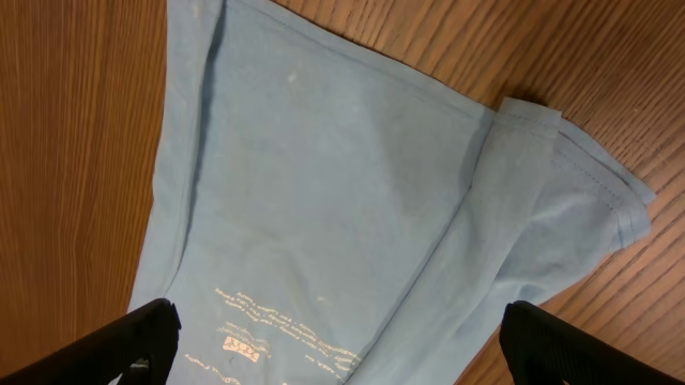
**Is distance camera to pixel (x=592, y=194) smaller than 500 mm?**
Yes.

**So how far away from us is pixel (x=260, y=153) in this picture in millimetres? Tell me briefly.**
265 mm or so.

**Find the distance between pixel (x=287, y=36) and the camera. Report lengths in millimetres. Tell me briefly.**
Approximately 226 mm.

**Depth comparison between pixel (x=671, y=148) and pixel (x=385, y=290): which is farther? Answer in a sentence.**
Pixel (x=385, y=290) is the farther one.

